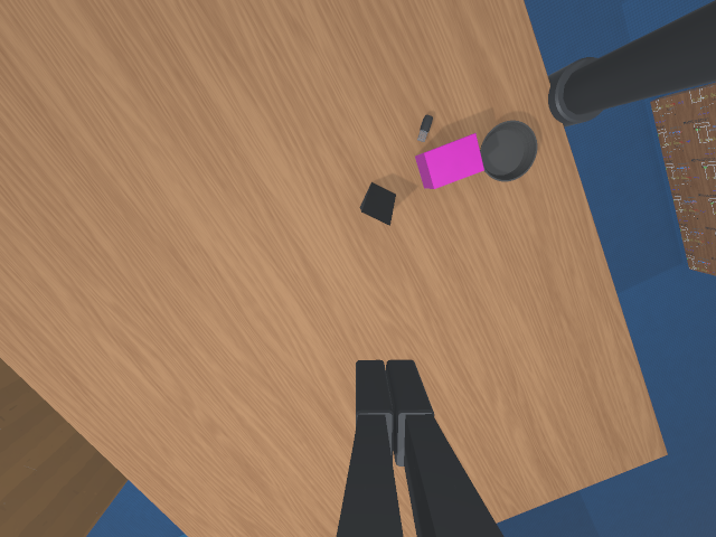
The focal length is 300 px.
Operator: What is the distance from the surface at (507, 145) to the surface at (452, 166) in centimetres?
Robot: 12.8
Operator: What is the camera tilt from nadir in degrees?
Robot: 16
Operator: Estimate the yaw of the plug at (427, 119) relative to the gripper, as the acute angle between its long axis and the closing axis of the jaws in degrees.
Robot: 73
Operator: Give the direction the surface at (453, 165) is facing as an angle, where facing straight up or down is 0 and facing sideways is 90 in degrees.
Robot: 0
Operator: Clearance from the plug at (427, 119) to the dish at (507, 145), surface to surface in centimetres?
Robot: 8.5
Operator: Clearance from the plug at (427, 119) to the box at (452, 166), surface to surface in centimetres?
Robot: 1.5
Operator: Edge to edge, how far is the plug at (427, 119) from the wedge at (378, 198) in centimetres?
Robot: 9.0
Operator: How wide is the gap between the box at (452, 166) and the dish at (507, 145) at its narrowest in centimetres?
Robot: 1.4
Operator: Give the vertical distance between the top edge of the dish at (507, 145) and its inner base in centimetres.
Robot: 1.9
